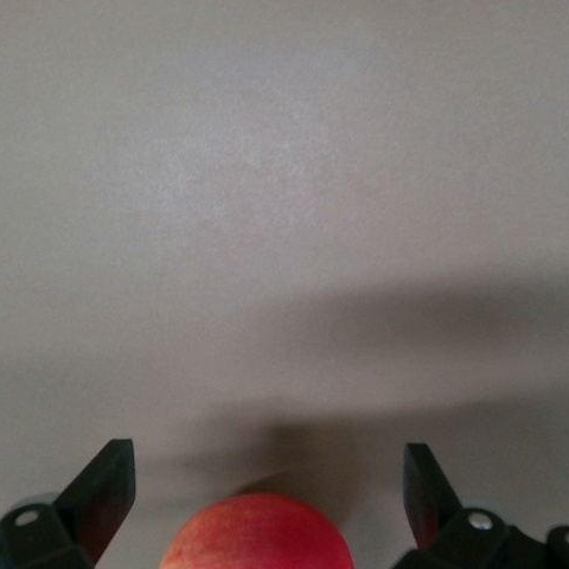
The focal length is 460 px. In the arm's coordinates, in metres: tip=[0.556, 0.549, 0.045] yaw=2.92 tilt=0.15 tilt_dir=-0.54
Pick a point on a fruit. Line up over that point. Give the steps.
Fruit: pixel (260, 536)
Spot straight below the gripper: (293, 409)
Error right in the picture ≈ -0.004 m
Error up in the picture ≈ -0.031 m
Picture right, in the arm's axes = (cos(yaw), sin(yaw)) = (cos(2.92), sin(2.92)) = (-0.976, 0.220)
Picture up, in the arm's axes = (-sin(yaw), cos(yaw)) = (-0.220, -0.976)
Move = error right × picture right + error up × picture up = -0.004 × (-0.976, 0.220) + (-0.031) × (-0.220, -0.976) = (0.011, 0.029) m
Target = tip + move = (0.556, 0.549) + (0.011, 0.029) = (0.567, 0.578) m
Length of the move = √(0.011² + 0.029²) = 0.031 m
Lined up already (within 0.02 m)? 0.031 ≥ 0.02, so no
